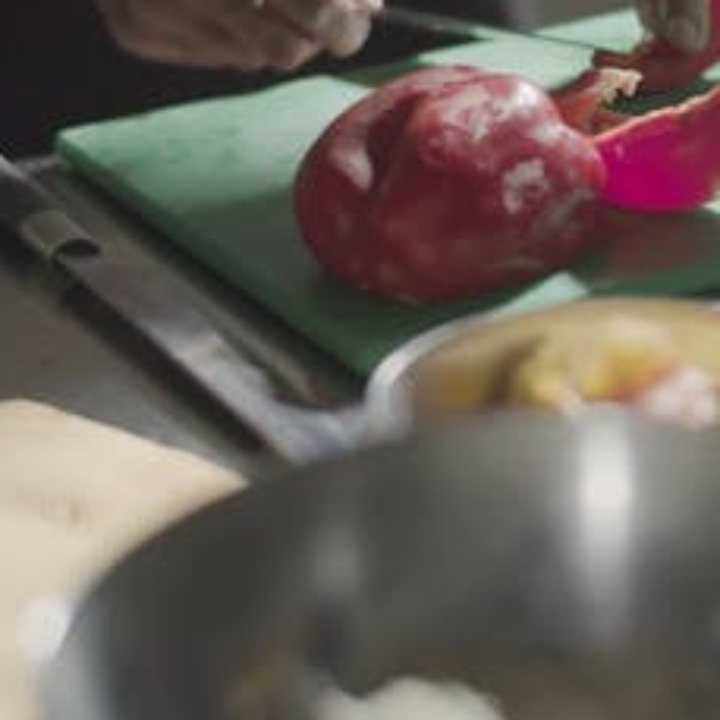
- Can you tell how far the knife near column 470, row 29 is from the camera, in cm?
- 141.9 centimetres, roughly.
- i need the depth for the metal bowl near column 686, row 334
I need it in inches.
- The metal bowl near column 686, row 334 sits about 45.6 inches away.
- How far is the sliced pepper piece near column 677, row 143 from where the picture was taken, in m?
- Close to 1.292 metres.
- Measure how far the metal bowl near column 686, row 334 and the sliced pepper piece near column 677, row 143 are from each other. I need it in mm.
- Approximately 149 millimetres.
